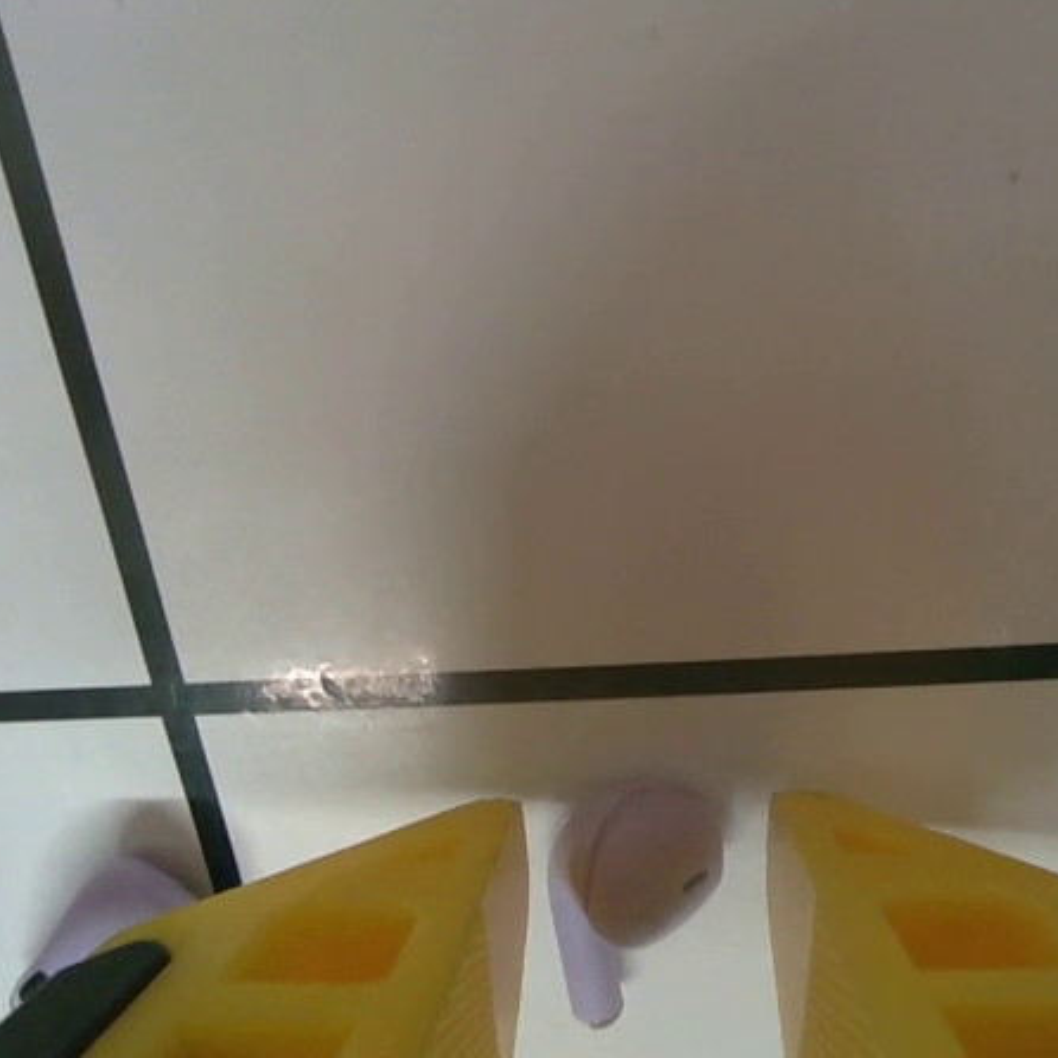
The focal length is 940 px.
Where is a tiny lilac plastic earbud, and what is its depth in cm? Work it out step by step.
Pixel: (632, 876)
Edge pixels: (556, 844), (670, 930)
Apparent span = sqrt((670 - 556)**2 + (930 - 844)**2) = 143 px
Physical span ~ 1.5 cm
Distance = focal length * physical span / apparent span = 940 * 1.5 / 143 = 9.9 cm
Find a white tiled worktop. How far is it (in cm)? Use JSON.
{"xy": [627, 347], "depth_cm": 8.6}
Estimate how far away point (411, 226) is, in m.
0.084
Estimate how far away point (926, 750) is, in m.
0.096
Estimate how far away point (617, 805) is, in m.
0.099
